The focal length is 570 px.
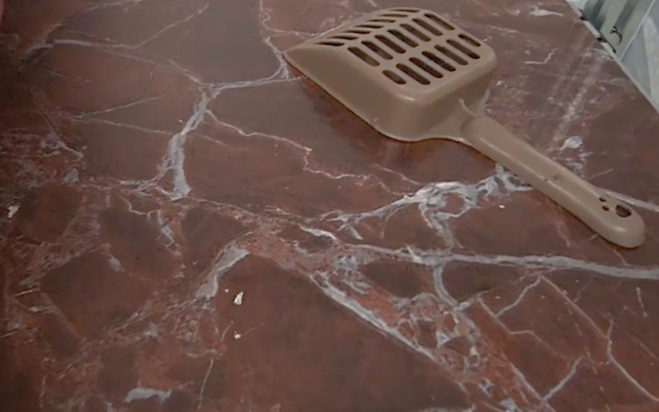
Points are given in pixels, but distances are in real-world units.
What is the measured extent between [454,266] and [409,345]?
0.045 meters

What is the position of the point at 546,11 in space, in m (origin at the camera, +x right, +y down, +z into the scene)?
(0.151, -0.131, 0.435)

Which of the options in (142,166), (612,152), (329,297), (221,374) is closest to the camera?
(221,374)

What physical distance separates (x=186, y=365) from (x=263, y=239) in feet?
0.207

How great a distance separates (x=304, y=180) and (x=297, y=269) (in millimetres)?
50

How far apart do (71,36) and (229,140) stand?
0.123 m

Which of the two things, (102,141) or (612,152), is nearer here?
(102,141)

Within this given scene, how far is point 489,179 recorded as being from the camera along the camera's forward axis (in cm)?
29.7

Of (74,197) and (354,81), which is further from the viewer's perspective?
(354,81)

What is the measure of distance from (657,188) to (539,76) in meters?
0.093

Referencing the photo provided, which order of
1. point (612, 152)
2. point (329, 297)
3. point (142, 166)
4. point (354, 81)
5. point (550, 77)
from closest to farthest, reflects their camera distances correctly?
point (329, 297)
point (142, 166)
point (354, 81)
point (612, 152)
point (550, 77)

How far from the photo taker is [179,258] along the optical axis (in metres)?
0.226

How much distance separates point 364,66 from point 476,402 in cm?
16.1

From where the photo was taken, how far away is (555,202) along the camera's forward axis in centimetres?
29.4

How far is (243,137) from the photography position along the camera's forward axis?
0.282 m

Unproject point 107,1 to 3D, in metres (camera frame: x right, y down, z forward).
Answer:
(-0.143, -0.122, 0.345)

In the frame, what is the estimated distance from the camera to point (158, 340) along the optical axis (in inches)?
7.91

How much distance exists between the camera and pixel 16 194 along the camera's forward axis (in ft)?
0.758

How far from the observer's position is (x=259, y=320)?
21.6cm

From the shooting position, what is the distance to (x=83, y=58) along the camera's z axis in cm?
30.3

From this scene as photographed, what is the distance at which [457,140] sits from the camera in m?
0.311

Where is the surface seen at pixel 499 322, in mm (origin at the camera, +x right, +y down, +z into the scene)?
(64, 42, 238)

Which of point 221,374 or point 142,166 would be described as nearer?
point 221,374
